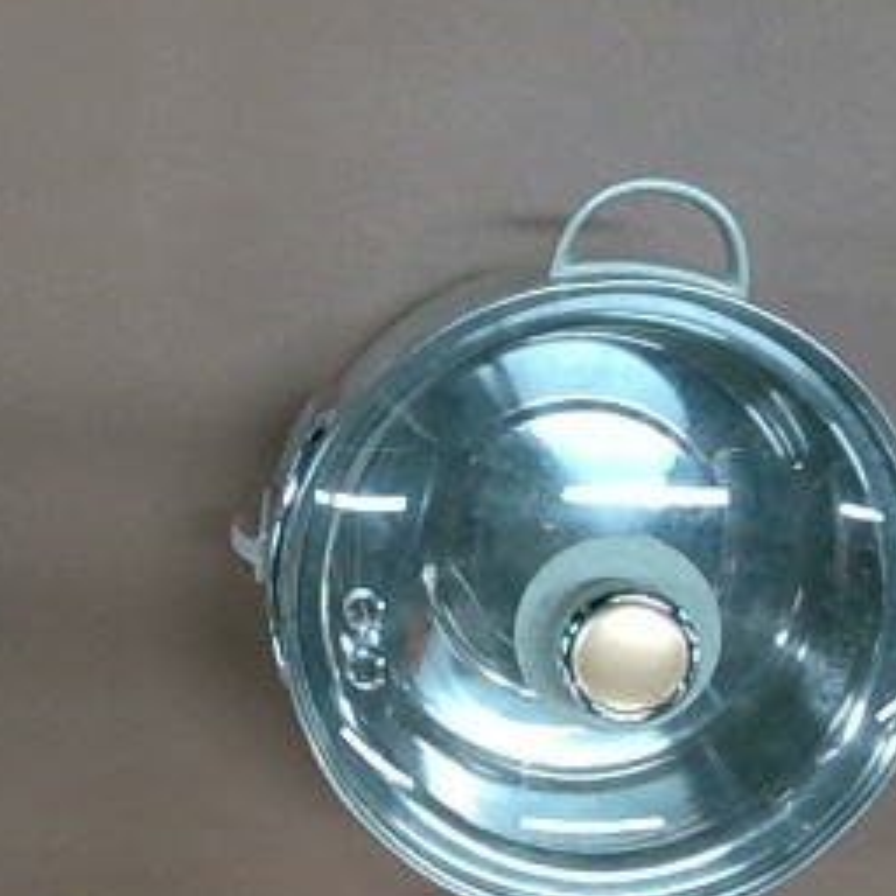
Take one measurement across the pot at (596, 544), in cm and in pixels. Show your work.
Actual size ≈ 23.6 cm
Opposite edges: (330, 775), (880, 408)
Apparent size = sqrt((880 - 330)^2 + (775 - 408)^2) = 661 px
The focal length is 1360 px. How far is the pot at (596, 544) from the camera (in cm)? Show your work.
Distance from the camera = focal length * actual size / apparent size = 1360 * 23.6 / 661 = 48.6 cm
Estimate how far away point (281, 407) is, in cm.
61.5
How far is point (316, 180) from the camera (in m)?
0.601
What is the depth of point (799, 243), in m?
0.598
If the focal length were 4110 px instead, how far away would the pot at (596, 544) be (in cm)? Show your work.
Distance from the camera = focal length * actual size / apparent size = 4110 * 23.6 / 661 = 146.7 cm
